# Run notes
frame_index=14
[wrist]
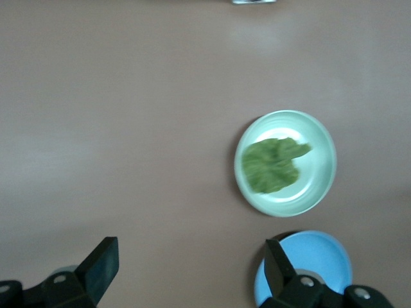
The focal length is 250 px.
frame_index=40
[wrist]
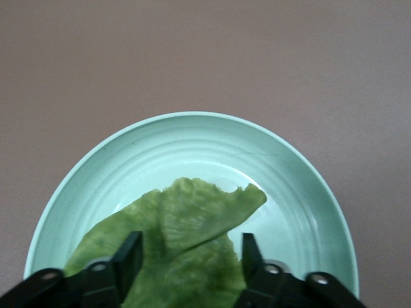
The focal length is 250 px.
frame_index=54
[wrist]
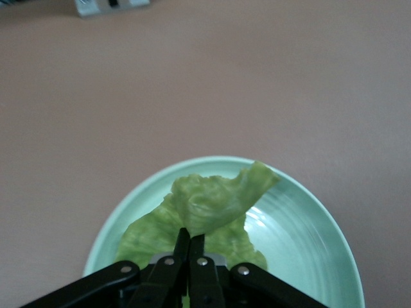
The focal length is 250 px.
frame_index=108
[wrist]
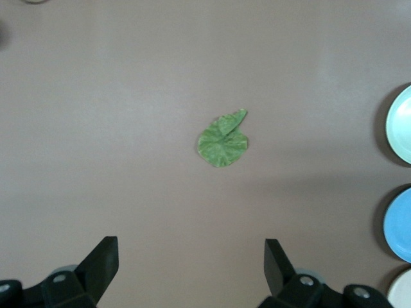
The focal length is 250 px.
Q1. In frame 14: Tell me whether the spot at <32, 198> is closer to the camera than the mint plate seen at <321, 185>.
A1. Yes.

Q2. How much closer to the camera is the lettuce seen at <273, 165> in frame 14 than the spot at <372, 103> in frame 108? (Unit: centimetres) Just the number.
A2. 10.6

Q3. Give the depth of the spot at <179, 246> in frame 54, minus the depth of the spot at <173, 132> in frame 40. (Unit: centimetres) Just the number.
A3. -4.8

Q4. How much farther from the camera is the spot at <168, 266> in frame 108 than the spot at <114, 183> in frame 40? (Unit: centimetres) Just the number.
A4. 46.5

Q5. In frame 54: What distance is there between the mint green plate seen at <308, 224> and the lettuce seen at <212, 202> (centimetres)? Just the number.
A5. 9.8

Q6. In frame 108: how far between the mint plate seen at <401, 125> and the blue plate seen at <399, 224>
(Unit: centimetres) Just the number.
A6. 22.9

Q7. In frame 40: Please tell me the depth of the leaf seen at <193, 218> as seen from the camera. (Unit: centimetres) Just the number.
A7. 16.8

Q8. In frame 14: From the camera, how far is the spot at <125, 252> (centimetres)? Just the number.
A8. 42.6

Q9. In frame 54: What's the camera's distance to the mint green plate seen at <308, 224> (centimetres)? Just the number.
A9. 20.0

